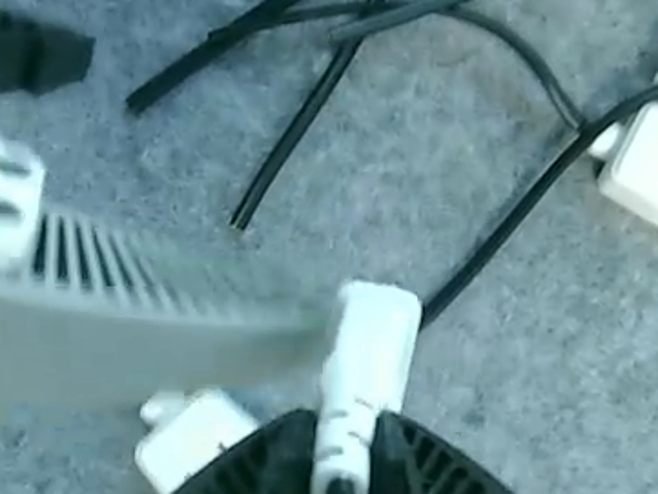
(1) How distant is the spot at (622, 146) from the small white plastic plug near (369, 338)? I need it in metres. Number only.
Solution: 0.158
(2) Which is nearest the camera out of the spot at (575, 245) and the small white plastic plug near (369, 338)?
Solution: small white plastic plug near (369, 338)
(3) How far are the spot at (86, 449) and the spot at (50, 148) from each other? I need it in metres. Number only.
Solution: 0.094
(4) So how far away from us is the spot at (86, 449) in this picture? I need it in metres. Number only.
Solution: 0.254
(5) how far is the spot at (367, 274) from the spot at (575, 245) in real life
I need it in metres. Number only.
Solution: 0.069
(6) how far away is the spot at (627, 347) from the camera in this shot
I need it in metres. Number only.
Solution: 0.261
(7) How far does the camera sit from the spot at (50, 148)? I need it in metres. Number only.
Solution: 0.268
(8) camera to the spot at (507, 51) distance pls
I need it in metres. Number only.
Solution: 0.274
